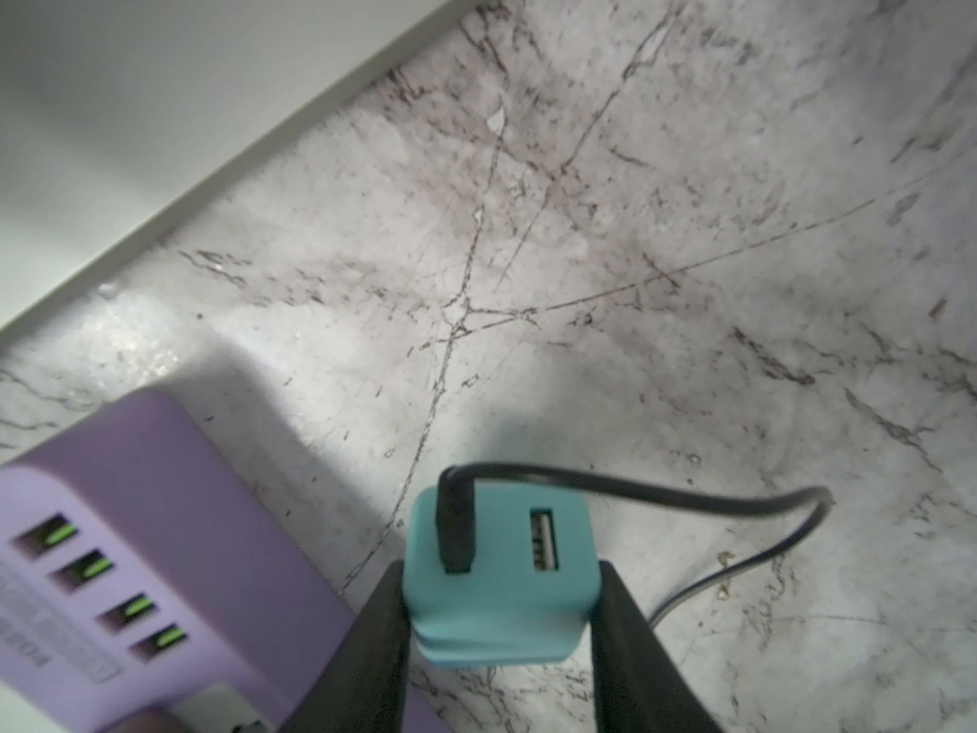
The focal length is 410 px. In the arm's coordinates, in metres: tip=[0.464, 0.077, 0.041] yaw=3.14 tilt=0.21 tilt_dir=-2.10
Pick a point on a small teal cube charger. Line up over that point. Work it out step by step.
Small teal cube charger: at (501, 572)
Spot straight below the gripper: (505, 591)
Error right in the image ≈ -0.002 m
Error up in the image ≈ 0.014 m
Image right, in the arm's axes = (cos(yaw), sin(yaw)) = (cos(3.14), sin(3.14)) = (-1.000, 0.002)
Image up, in the arm's axes = (-sin(yaw), cos(yaw)) = (-0.002, -1.000)
Move = error right × image right + error up × image up = -0.002 × (-1.000, 0.002) + 0.014 × (-0.002, -1.000) = (0.002, -0.014) m
Goal = tip + move = (0.464, 0.077) + (0.002, -0.014) = (0.466, 0.063) m
Length of the move = √(0.002² + (-0.014)²) = 0.014 m
Lined up already (within 0.02 m)? 0.014 < 0.02, so yes
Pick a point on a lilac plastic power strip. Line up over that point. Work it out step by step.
Lilac plastic power strip: at (119, 539)
Spot straight below the gripper: (505, 591)
Error right in the image ≈ -0.077 m
Error up in the image ≈ 0.021 m
Image right, in the arm's axes = (cos(yaw), sin(yaw)) = (cos(3.14), sin(3.14)) = (-1.000, 0.002)
Image up, in the arm's axes = (-sin(yaw), cos(yaw)) = (-0.002, -1.000)
Move = error right × image right + error up × image up = -0.077 × (-1.000, 0.002) + 0.021 × (-0.002, -1.000) = (0.077, -0.021) m
Goal = tip + move = (0.464, 0.077) + (0.077, -0.021) = (0.541, 0.056) m
Length of the move = √(0.077² + (-0.021)²) = 0.080 m
Lined up already (within 0.02 m)? 0.080 ≥ 0.02, so no
